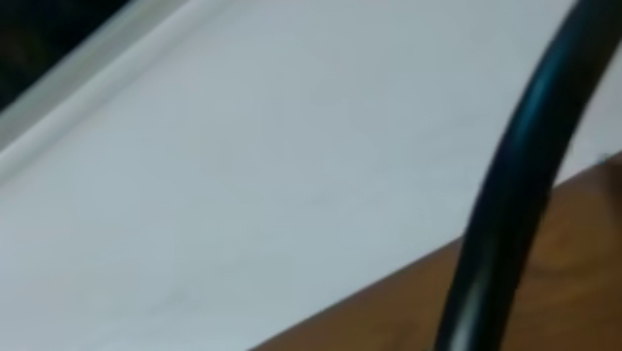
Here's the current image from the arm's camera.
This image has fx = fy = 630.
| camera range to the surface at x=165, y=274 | 64.2 centimeters |
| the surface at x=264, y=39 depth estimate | 45.7 centimeters |
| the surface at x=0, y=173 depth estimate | 52.7 centimeters |
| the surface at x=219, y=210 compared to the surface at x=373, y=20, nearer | the surface at x=373, y=20 |
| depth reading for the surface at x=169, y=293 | 66.8 centimeters |
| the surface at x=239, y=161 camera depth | 54.1 centimeters |
